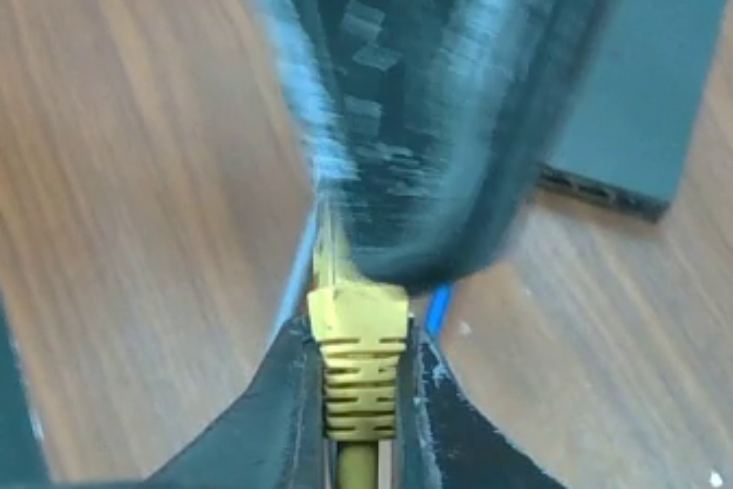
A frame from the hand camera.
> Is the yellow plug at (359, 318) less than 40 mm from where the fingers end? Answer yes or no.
yes
